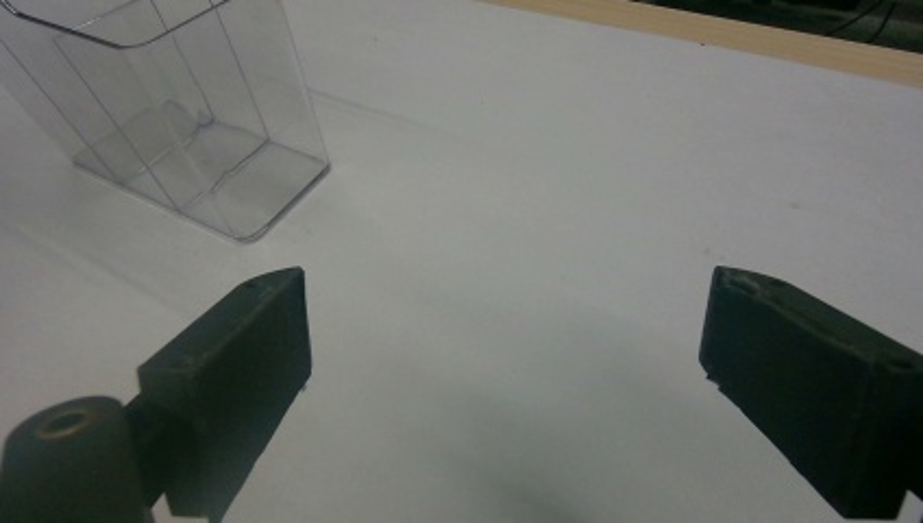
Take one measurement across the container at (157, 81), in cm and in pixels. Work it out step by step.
Actual span ≈ 12.7 cm
Opposite edges: (38, 120), (314, 120)
Span in pixels = 314 − 38 = 276 px
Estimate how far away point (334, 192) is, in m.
0.218
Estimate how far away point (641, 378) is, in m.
0.157
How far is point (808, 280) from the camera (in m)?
0.179
